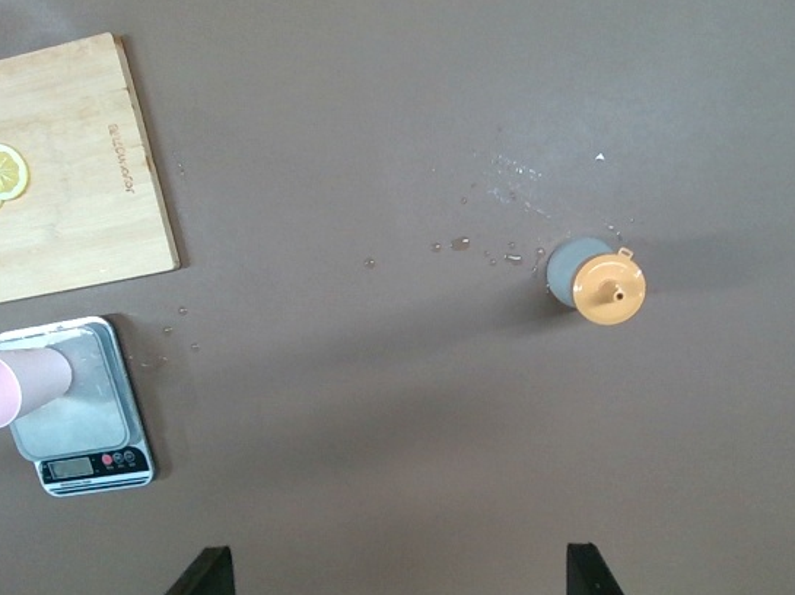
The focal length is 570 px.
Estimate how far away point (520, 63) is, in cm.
53.9
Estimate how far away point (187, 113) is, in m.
0.584
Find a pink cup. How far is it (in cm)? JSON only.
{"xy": [13, 384], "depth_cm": 53.3}
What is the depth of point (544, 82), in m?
0.540
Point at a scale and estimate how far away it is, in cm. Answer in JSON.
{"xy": [83, 442], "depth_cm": 63.9}
